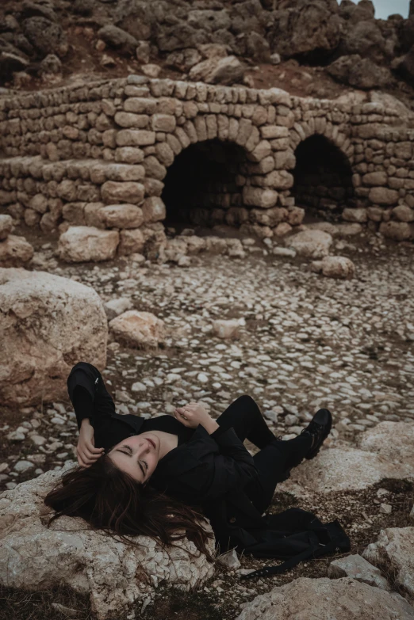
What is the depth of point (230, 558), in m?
2.47
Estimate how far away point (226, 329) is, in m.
5.95
